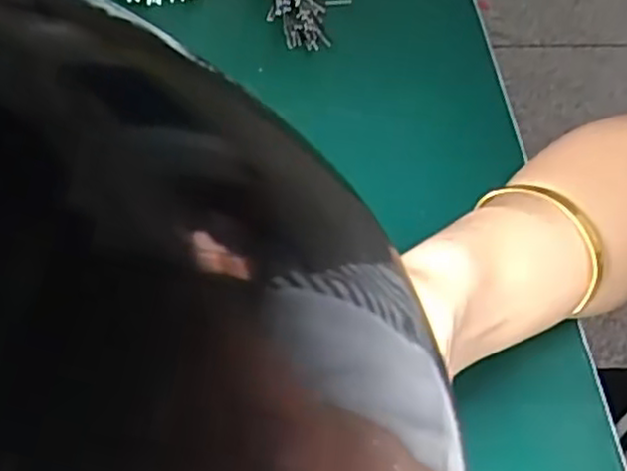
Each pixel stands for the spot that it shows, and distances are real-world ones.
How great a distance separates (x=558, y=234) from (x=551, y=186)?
0.030 meters

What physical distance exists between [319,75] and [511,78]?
1.129 metres

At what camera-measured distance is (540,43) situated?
150.8 cm

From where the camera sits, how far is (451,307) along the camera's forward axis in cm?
22.2

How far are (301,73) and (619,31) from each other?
1309 mm

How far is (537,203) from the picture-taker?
0.956 feet

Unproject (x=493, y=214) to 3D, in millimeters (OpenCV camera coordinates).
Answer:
(66, -8, 273)

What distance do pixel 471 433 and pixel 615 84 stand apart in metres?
1.363

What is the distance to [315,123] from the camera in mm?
436

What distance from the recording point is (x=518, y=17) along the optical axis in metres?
1.554

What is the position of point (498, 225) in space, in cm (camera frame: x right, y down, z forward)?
(6.7, -0.4, 26.8)

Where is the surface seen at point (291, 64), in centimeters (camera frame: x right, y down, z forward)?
(-1.4, -10.0, 40.9)

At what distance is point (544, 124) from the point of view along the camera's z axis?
1.405 m

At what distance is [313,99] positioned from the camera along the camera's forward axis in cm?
42.8

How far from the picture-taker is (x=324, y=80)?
42.4cm

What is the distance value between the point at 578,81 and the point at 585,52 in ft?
0.277

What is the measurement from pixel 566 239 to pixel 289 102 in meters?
0.194

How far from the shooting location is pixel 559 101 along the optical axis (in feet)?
4.706
